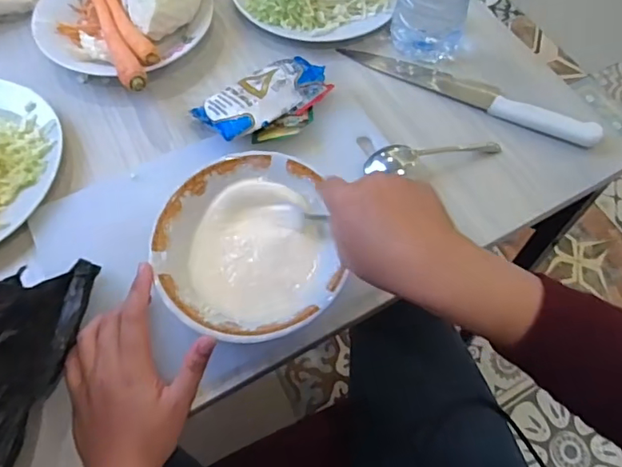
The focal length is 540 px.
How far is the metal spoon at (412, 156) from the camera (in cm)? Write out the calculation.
Edges: (367, 156), (498, 153)
Real span across the view ~ 14.0 cm
Apparent span = sqrt((498 - 367)**2 + (156 - 153)**2) = 131 px
Distance = focal length * real span / apparent span = 540 * 14.0 / 131 = 57.7 cm
